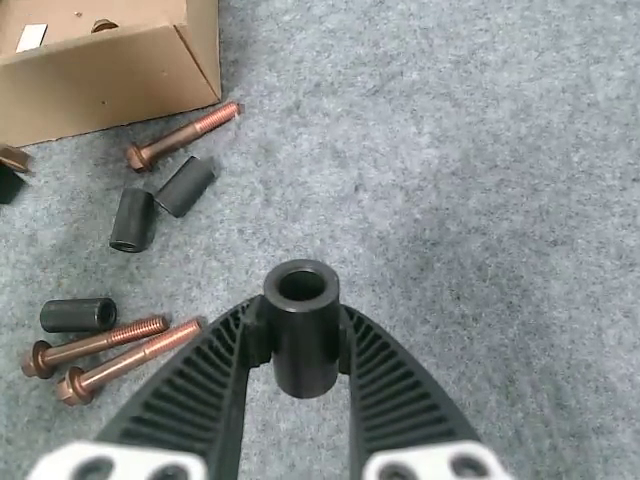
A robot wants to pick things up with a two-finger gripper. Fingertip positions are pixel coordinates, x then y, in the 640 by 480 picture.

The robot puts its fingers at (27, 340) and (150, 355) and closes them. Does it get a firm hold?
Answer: No

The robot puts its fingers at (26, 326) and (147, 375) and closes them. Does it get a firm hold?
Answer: No

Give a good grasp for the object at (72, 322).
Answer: [[63, 440], [125, 273]]

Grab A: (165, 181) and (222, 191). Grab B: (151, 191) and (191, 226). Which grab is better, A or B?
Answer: A

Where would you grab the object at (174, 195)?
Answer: [[167, 170], [225, 200]]

